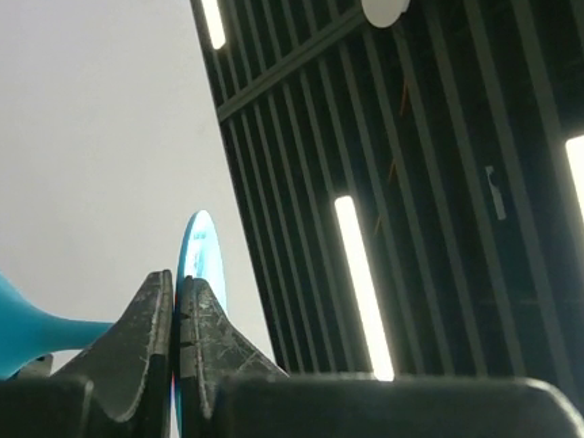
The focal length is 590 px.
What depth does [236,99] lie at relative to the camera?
118.79 inches

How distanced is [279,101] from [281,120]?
8.9cm

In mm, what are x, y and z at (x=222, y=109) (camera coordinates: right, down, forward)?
(-378, -589, 3131)

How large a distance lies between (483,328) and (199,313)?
2.14 m

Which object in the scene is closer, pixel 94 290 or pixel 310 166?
pixel 94 290

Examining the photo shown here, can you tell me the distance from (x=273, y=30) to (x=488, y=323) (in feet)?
5.01

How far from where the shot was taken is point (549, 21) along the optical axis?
5.503ft

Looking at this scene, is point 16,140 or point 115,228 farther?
point 115,228

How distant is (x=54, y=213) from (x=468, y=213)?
1603 millimetres

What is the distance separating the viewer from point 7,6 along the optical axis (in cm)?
81.6

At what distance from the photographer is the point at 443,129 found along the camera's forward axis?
207.9 centimetres

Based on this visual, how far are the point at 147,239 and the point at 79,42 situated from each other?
1.073 ft

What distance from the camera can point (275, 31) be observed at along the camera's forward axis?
266.0cm

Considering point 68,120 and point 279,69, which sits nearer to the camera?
point 68,120

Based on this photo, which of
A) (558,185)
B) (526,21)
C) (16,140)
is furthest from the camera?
(558,185)

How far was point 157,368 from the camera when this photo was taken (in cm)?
8.5

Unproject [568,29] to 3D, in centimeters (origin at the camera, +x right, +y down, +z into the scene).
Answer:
(71.7, -50.3, 169.7)

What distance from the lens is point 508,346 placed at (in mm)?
2022

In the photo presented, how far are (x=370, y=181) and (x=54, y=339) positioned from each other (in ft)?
7.52

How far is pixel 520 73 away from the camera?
181.4cm

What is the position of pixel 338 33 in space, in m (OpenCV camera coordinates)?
(0.165, -0.708, 2.294)

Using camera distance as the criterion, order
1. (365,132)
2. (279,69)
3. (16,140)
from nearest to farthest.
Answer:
(16,140) → (365,132) → (279,69)

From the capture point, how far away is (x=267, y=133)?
292.5 cm
